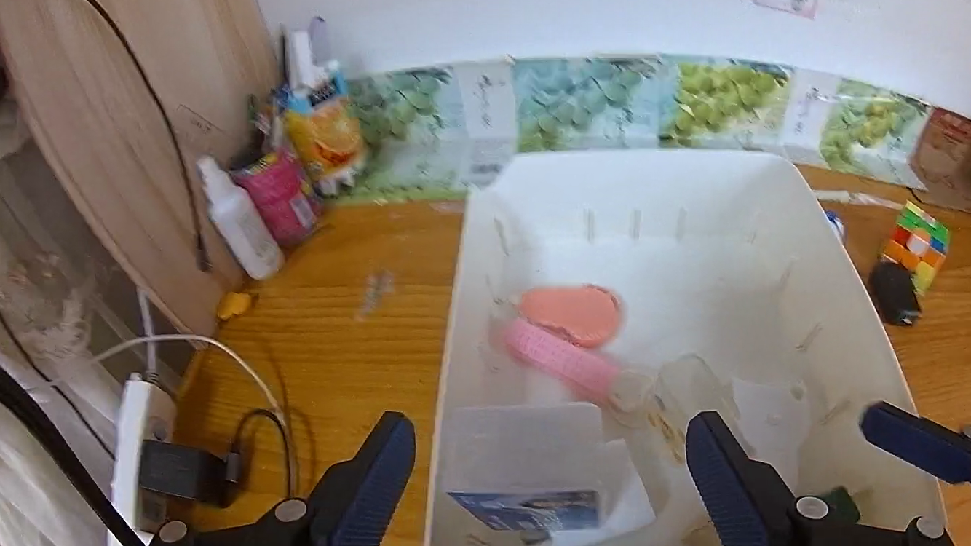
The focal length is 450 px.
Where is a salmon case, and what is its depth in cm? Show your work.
Location: (574, 314)
Opposite edges: (534, 288), (617, 331)
Span in the image = sqrt((617 - 534)^2 + (331 - 288)^2) = 93 px
Physical span ≈ 6.7 cm
Distance from the camera = focal length * physical span / span in the image = 450 * 6.7 / 93 = 32.4 cm
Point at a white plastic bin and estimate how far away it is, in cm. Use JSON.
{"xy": [869, 321], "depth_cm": 21.0}
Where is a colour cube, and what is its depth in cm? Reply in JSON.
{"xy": [916, 244], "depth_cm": 28.8}
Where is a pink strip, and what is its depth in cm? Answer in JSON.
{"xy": [563, 361], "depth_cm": 27.7}
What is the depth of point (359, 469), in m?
0.09
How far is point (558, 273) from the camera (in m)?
0.35
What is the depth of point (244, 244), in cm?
34.0
